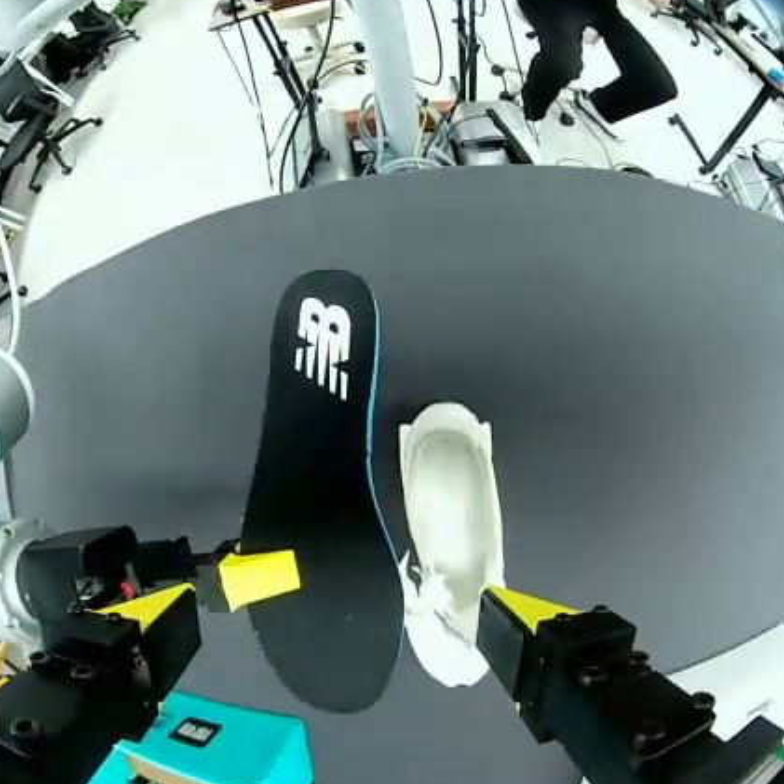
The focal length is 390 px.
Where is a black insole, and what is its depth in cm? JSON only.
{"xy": [330, 637], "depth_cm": 19.9}
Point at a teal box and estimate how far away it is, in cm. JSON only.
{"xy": [209, 758], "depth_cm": 33.2}
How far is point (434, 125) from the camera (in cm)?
79.7
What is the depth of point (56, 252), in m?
1.599
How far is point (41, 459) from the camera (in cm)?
53.9
